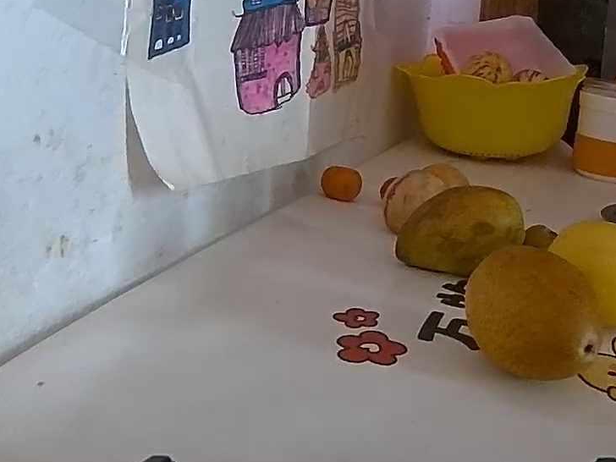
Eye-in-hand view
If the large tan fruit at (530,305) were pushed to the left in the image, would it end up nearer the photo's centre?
yes
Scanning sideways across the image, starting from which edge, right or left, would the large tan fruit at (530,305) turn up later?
left
